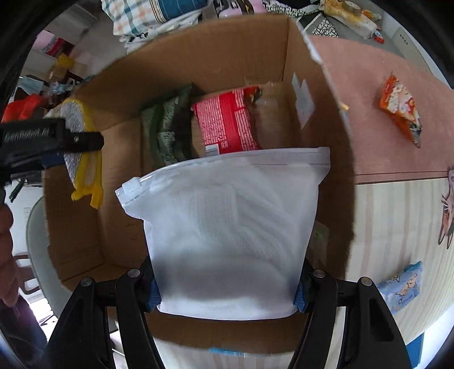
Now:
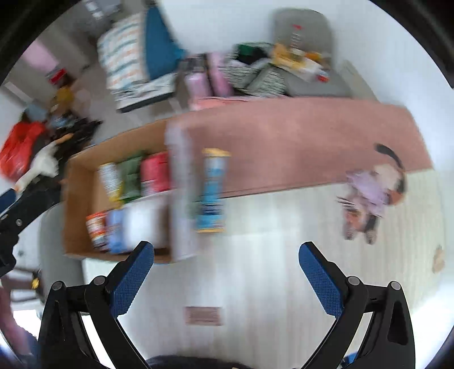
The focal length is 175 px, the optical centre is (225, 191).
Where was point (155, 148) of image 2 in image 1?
[216, 80]
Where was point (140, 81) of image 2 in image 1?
[153, 22]
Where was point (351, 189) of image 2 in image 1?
[449, 186]
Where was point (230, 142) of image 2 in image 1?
[348, 92]
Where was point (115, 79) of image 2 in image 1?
[122, 23]
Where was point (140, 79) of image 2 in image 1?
[153, 20]
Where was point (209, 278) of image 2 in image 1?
hidden
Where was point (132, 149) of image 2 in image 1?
[164, 83]
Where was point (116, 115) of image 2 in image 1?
hidden
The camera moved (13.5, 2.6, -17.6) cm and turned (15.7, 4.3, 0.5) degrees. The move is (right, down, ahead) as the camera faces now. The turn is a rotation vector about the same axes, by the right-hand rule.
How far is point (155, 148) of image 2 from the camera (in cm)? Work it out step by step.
Match in image 1: (216, 80)
Lens distortion: too large to triangulate
Estimated depth ≈ 37.0 cm
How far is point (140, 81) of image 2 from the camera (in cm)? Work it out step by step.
Match in image 1: (153, 22)
Lens distortion: too large to triangulate
Estimated depth ≈ 79.0 cm
